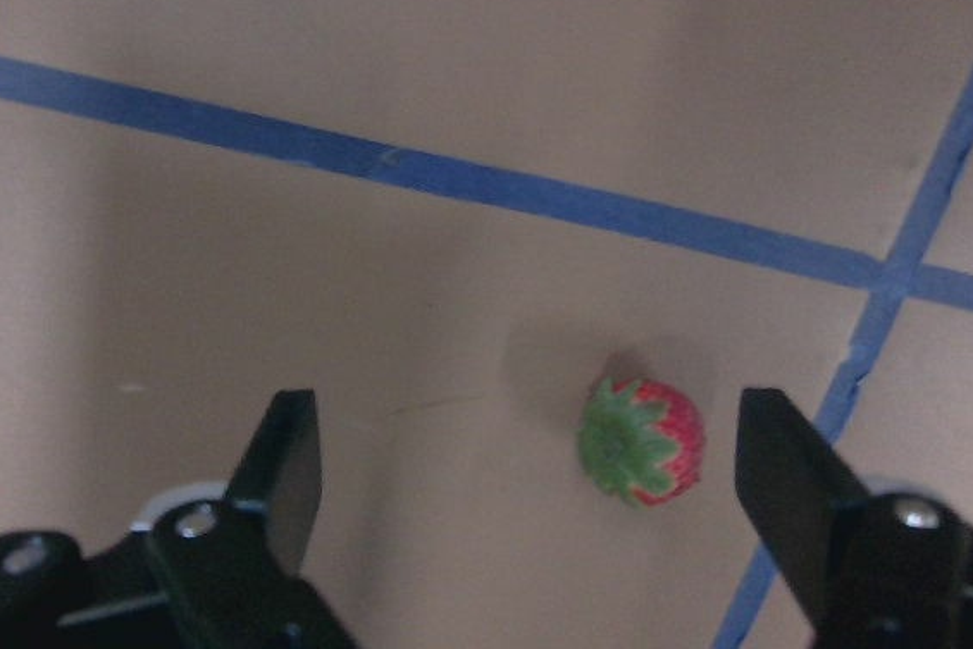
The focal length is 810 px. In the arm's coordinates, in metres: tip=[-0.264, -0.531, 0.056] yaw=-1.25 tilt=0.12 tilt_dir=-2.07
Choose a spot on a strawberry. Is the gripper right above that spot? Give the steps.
Strawberry: pixel (639, 443)
Where the gripper would land: (500, 322)
Offset right in the image ≈ 0.031 m
Offset up in the image ≈ -0.022 m
Image right, in the arm's axes = (cos(yaw), sin(yaw)) = (cos(-1.25), sin(-1.25)) = (0.315, -0.949)
Image up, in the arm's axes = (-sin(yaw), cos(yaw)) = (0.949, 0.315)
Move = offset right × image right + offset up × image up = 0.031 × (0.315, -0.949) + (-0.022) × (0.949, 0.315) = (-0.011, -0.036) m
Goal = tip + move = (-0.264, -0.531) + (-0.011, -0.036) = (-0.275, -0.567) m
Distance to move = √((-0.011)² + (-0.036)²) = 0.038 m
Lined up (within 0.02 m)? 0.038 ≥ 0.02, so no
